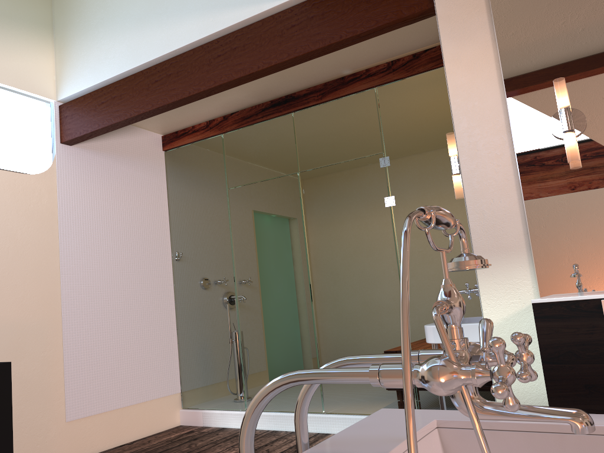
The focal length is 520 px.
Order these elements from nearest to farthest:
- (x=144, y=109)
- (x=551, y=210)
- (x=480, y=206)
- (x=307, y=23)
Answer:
(x=551, y=210)
(x=480, y=206)
(x=307, y=23)
(x=144, y=109)

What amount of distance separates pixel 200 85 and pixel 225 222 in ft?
4.48

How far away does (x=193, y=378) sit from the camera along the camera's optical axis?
435 centimetres

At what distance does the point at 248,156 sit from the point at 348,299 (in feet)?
4.73

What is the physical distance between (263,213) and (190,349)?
52.1 inches

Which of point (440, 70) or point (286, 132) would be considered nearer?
point (440, 70)

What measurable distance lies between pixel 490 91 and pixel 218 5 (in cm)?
175

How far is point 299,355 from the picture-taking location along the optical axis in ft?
12.6

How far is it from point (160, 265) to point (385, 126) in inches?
85.8

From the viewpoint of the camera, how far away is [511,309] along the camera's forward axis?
6.97 feet

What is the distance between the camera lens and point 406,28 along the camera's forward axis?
3238mm

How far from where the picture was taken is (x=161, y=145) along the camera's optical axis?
466cm

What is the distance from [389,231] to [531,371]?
280cm

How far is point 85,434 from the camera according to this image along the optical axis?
3.62 meters

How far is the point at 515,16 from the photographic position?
221 centimetres

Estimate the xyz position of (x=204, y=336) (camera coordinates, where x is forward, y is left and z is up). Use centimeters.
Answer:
(430, 80, -73)

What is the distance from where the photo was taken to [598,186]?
198 centimetres

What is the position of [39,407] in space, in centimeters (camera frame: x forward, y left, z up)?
(335, 169, -103)

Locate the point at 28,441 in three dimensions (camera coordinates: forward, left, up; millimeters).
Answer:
(3272, 1711, -1215)

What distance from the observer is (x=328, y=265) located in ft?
12.3

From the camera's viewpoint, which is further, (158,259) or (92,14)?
(158,259)

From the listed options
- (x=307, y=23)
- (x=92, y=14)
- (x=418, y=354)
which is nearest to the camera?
(x=418, y=354)

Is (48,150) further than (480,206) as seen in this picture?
Yes
